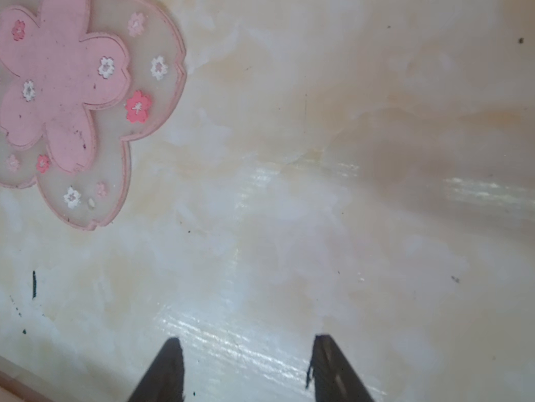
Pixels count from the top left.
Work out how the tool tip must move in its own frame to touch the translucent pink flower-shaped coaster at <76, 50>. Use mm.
87 mm to the left, 54 mm up and 124 mm forward from the fingertips.
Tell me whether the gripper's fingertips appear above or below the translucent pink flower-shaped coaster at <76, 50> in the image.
In the image, the gripper's fingertips are below the translucent pink flower-shaped coaster at <76, 50>.
